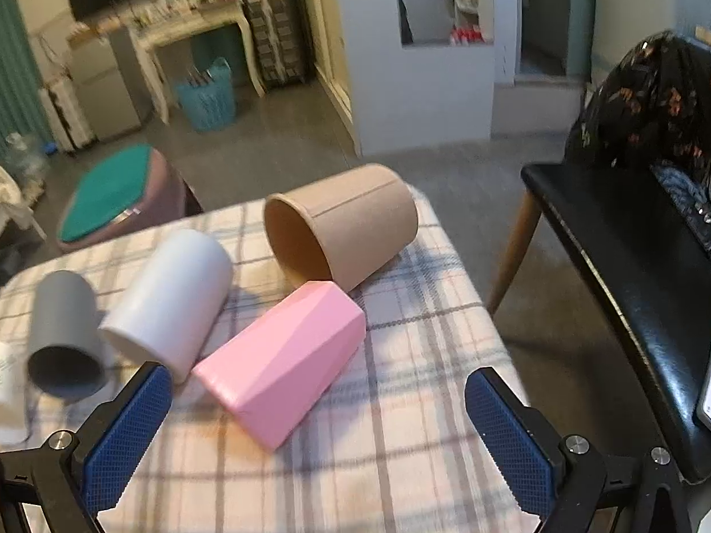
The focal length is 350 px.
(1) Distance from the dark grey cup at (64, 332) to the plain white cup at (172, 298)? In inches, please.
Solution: 3.9
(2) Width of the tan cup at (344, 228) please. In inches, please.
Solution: 3.1
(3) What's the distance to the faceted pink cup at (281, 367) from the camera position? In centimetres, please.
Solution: 17.6
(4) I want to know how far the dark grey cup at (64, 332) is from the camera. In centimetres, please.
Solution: 21.0
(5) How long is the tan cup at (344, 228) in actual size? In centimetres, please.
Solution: 11.8
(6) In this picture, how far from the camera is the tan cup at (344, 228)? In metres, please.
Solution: 0.221
